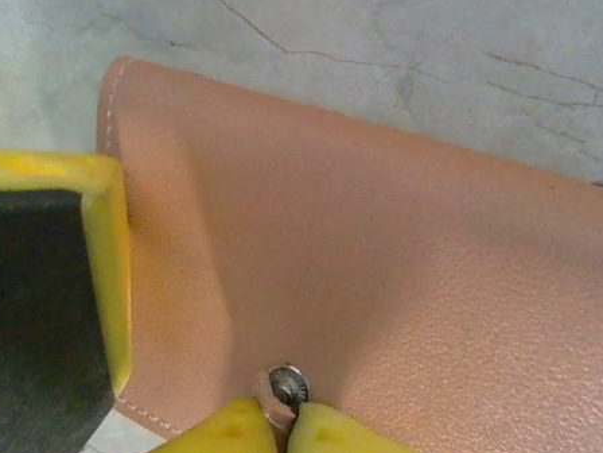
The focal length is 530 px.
Where along the depth axis is the surface at 234,200, counting from the camera?
A) 13 millimeters
B) 51 millimeters
C) 25 millimeters
D) 103 millimeters

D) 103 millimeters

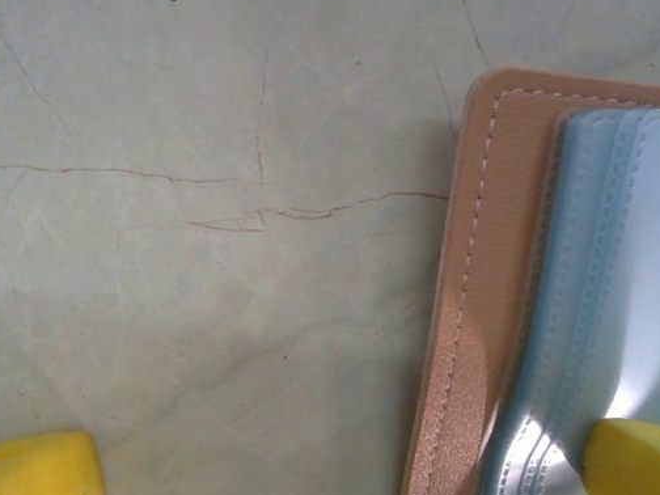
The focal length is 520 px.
Where along the depth axis is the surface at 390,411, counting from the camera?
A) 161 millimeters
B) 91 millimeters

B) 91 millimeters

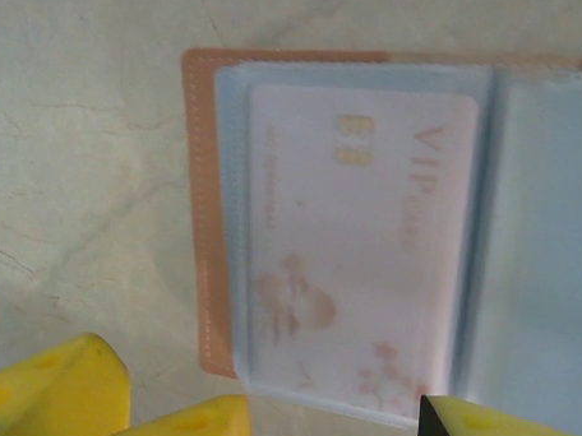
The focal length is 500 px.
Where along the depth axis is the surface at 55,219, counting from the camera?
A) 99 millimeters
B) 194 millimeters

B) 194 millimeters

